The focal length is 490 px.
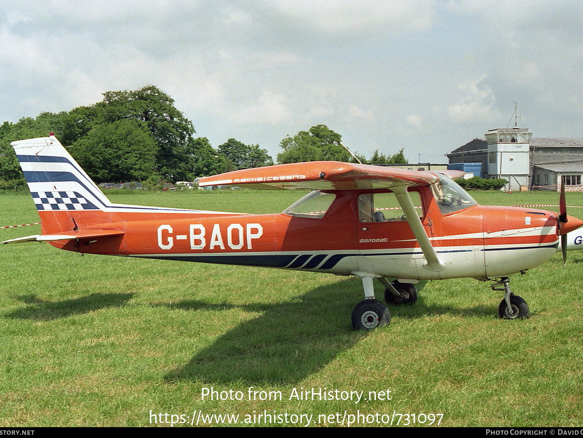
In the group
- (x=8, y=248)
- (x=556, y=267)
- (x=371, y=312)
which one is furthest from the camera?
(x=8, y=248)

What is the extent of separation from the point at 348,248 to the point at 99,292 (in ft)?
17.3

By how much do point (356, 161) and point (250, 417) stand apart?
5457mm

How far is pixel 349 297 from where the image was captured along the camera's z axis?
28.5 ft

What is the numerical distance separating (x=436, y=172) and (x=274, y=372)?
407 cm

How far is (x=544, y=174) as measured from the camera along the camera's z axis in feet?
238

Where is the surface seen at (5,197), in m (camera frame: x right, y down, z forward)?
(-28.20, -2.11, 48.55)

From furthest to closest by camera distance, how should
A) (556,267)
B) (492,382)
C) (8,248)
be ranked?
(8,248) → (556,267) → (492,382)

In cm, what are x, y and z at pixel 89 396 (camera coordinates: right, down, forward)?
(-200, 176, 487)

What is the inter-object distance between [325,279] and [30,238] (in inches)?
223

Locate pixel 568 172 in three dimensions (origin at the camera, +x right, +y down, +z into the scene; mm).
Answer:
(38278, -6433, 67329)

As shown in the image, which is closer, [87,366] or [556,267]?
[87,366]

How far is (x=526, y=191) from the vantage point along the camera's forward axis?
196ft

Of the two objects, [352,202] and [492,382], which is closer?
[492,382]

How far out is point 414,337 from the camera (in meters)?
6.37

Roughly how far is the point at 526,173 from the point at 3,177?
7424cm

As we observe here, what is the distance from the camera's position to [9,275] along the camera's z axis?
1097cm

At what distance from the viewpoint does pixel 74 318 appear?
7610mm

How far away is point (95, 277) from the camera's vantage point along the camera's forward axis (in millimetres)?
10909

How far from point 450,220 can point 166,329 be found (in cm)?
432

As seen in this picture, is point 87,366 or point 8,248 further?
point 8,248

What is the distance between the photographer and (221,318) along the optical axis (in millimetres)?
7561

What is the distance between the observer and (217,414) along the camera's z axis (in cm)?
449
